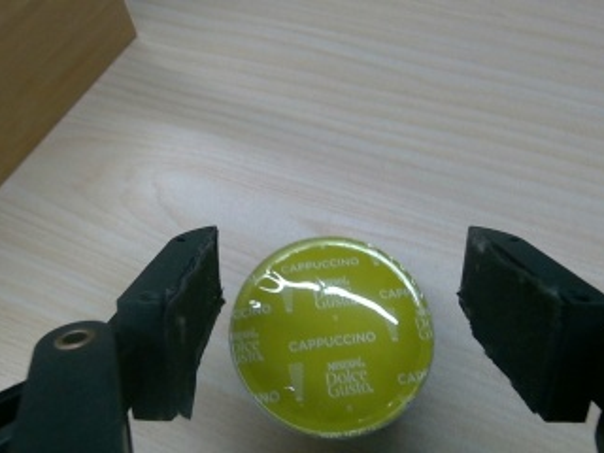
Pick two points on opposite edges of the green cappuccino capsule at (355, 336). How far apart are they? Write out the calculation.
True size: about 5.3 cm
Opposite edges: (229, 336), (433, 336)
Size in the image = 433 - 229 = 204 px
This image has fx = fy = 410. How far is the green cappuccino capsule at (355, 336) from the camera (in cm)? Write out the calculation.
Distance = focal length * true size / size in the image = 410 * 5.3 / 204 = 10.7 cm
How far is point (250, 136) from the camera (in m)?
0.188
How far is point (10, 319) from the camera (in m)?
0.145
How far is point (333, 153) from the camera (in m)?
0.182
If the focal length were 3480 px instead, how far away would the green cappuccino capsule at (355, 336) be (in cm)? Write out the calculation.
Distance = focal length * true size / size in the image = 3480 * 5.3 / 204 = 90.4 cm
